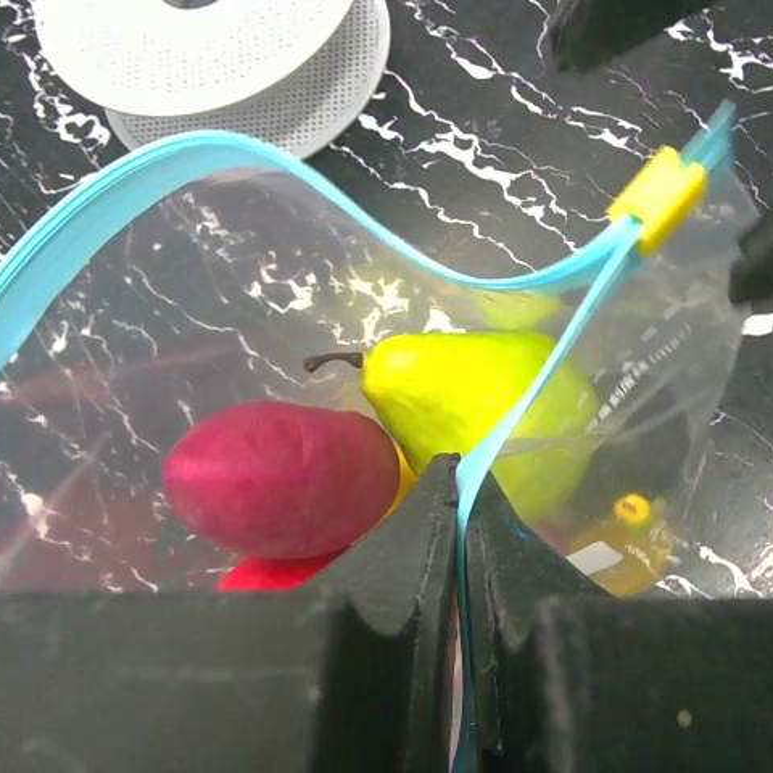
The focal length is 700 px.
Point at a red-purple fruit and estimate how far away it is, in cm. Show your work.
Position in the image: (281, 467)
Endpoints: (269, 558), (290, 405)
Apparent size = √((290 - 269)² + (558 - 405)²) = 154 px
True size ≈ 4.6 cm
Distance = focal length × true size / apparent size = 700 × 4.6 / 154 = 20.9 cm
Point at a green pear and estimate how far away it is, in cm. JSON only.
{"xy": [446, 379], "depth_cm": 23.3}
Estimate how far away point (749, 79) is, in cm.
41.4
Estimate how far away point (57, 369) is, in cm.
41.0
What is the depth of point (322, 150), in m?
0.433
